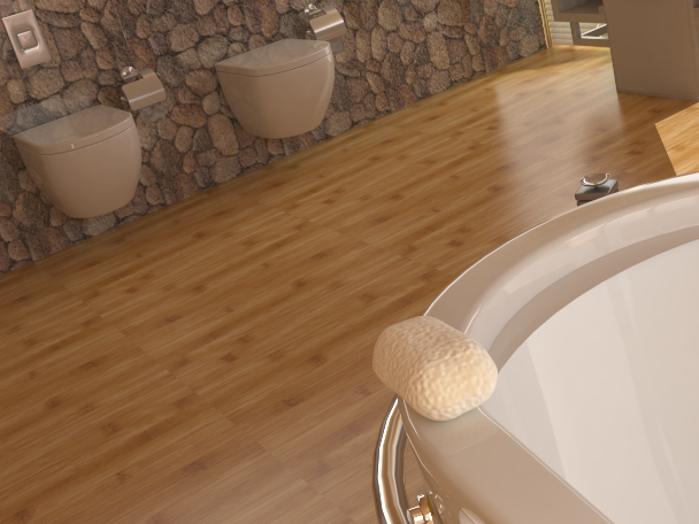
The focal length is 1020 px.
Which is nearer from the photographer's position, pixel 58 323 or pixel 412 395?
pixel 412 395

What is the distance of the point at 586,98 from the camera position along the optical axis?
437cm

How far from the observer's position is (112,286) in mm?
3743

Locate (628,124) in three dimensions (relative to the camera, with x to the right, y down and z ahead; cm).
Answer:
(109, -54, 392)

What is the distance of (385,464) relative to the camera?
1245mm

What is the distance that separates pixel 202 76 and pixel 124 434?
6.91 ft

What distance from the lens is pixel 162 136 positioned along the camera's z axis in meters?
4.37

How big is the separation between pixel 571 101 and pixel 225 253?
168 cm

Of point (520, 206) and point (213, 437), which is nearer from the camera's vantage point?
point (213, 437)

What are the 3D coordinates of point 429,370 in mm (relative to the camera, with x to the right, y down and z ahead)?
(83, 113, 1053)

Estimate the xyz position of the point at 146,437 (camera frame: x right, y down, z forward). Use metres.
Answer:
(-0.52, 0.45, 2.67)

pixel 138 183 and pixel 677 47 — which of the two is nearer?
pixel 677 47

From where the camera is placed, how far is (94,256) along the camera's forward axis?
4099mm

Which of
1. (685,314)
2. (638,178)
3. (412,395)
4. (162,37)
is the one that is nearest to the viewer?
(412,395)

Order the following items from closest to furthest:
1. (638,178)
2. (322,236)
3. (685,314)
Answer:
1. (685,314)
2. (638,178)
3. (322,236)

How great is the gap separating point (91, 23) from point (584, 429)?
3216mm

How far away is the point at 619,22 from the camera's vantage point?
13.6 feet

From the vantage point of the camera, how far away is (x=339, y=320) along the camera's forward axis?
3.00 metres

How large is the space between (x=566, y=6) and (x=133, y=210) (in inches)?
81.8

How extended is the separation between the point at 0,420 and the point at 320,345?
940mm

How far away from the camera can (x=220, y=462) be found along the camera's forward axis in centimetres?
246

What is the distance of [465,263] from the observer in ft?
10.3

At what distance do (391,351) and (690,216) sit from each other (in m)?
0.60
